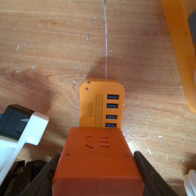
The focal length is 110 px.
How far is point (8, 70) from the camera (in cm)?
16.9
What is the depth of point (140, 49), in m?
0.136
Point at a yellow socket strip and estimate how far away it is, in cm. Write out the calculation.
Position in the image: (90, 94)
Edge pixels: (79, 102), (123, 104)
Span in pixels = sqrt((123 - 79)^2 + (104 - 102)^2) = 44 px
Real span ≈ 4.5 cm
Distance from the camera = focal length * real span / span in pixels = 110 * 4.5 / 44 = 11.2 cm
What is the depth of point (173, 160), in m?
0.158
